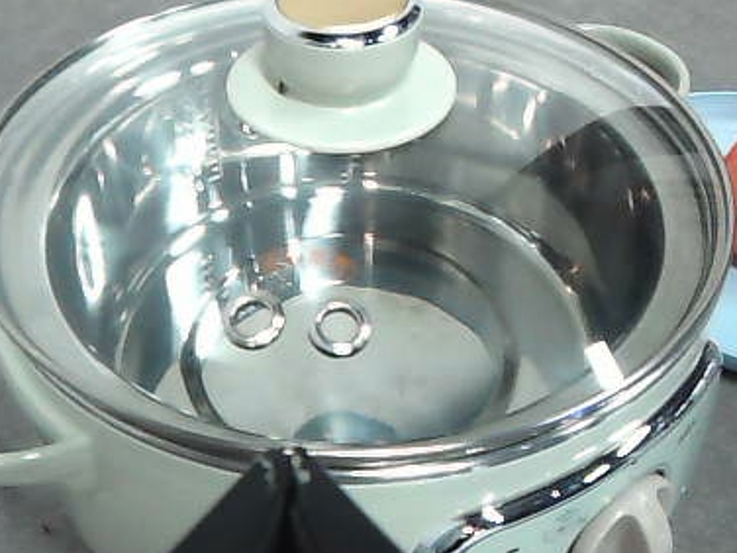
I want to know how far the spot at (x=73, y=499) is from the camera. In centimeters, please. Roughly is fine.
28 cm

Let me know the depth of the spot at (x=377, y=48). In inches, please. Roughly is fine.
10 in

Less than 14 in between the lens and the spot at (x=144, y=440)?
yes

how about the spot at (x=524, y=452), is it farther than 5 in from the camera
yes

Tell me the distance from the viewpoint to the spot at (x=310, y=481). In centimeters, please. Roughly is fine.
12 cm

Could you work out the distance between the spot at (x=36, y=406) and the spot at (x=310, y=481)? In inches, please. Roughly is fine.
6 in

